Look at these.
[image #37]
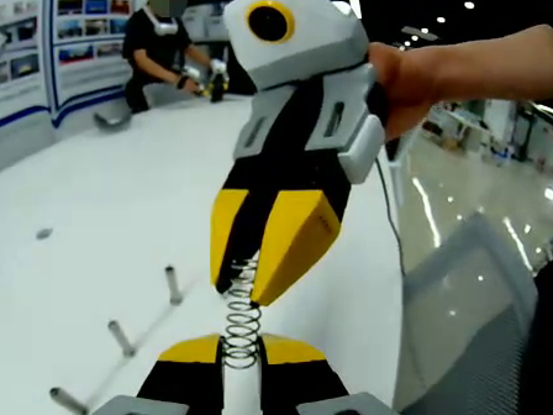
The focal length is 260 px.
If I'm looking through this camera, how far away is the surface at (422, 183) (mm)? approx. 2955 millimetres
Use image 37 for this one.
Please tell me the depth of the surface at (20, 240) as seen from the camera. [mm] approx. 309 millimetres
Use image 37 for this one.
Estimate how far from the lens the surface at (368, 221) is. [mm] approx. 501 millimetres
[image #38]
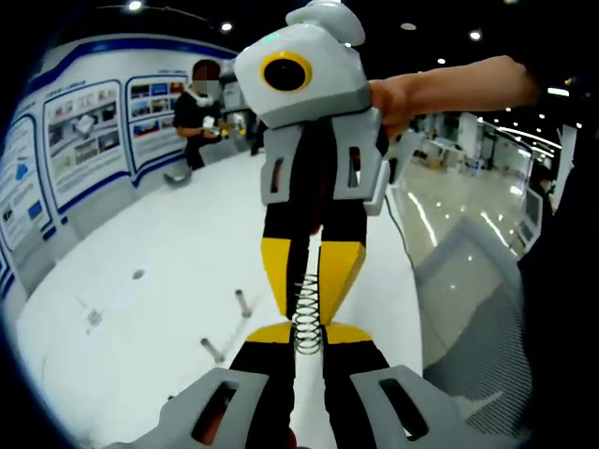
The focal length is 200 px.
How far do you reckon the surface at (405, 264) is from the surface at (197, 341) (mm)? approx. 428 millimetres
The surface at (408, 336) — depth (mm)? approx. 245 millimetres
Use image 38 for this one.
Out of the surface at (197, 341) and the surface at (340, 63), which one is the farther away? the surface at (197, 341)
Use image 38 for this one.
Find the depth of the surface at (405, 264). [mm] approx. 388 millimetres
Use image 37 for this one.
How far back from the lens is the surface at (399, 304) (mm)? approx. 328 millimetres
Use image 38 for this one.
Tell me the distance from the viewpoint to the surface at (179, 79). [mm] approx. 1600 millimetres
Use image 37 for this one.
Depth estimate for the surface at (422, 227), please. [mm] approx. 2081 millimetres
